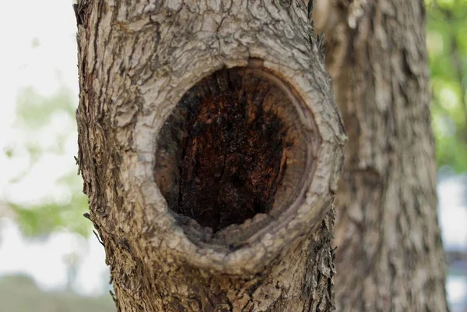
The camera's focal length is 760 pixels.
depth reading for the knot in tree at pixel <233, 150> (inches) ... 24.0
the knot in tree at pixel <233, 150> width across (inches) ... 4.6
